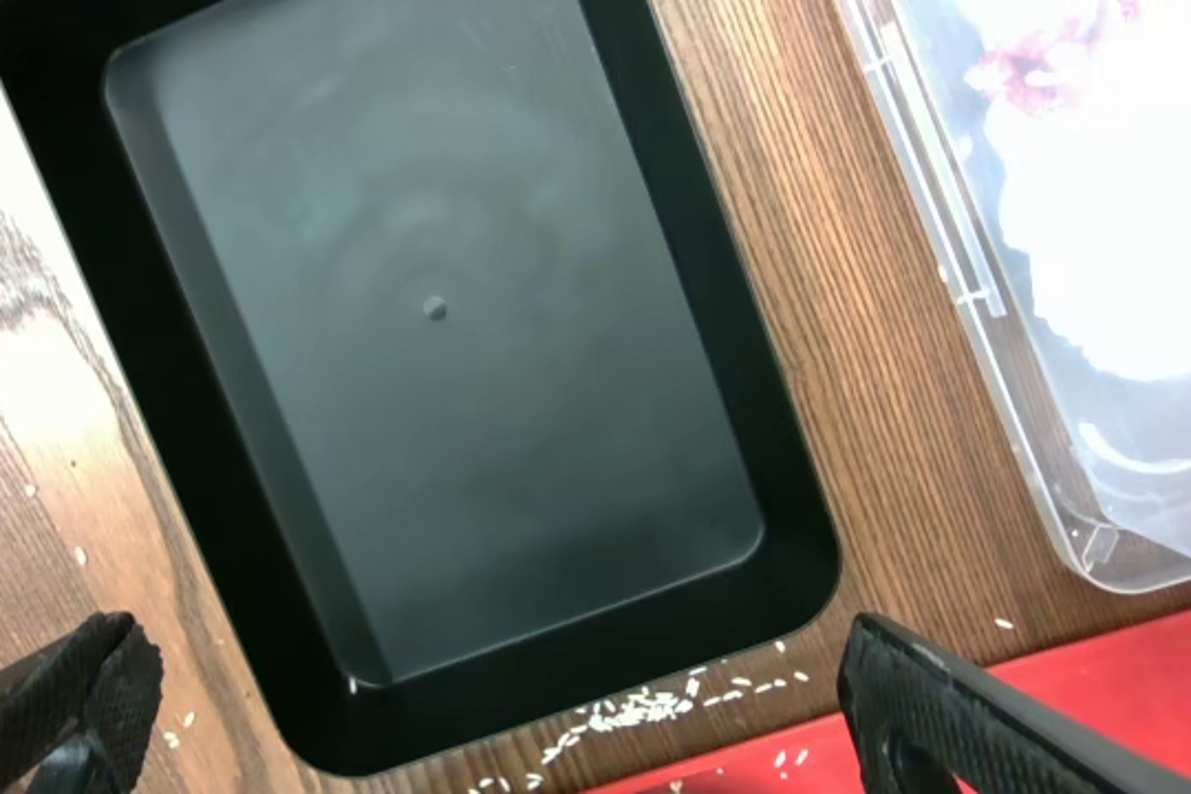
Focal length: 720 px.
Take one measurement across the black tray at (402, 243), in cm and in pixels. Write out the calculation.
True size ≈ 19.2 cm
Opposite edges: (142, 407), (717, 203)
Size in the image = √((717 − 142)² + (407 − 203)²) = 610 px
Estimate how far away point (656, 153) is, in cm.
23.8
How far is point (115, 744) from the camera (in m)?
0.086
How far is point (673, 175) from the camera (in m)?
0.235
